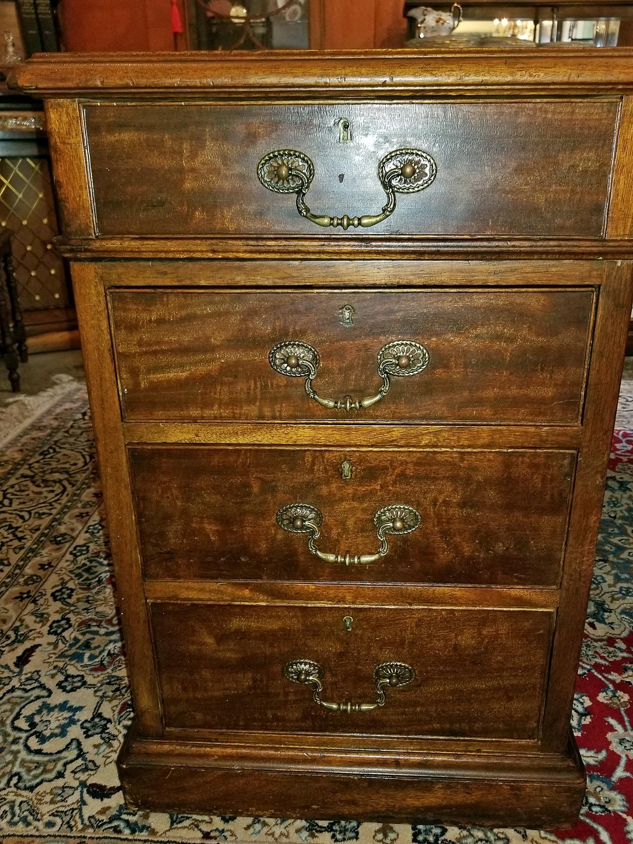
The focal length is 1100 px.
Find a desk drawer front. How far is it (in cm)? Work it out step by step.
Position in the image: (456, 138)
Endpoints: (93, 168), (608, 168)
Size in pixels = 608 - 93 = 515 px
Physical size ≈ 36.5 cm
Distance from the camera = focal length × physical size / size in pixels = 1100 × 36.5 / 515 = 78.0 cm
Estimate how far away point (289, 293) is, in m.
0.823
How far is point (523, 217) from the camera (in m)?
0.789
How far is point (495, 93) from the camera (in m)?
0.755
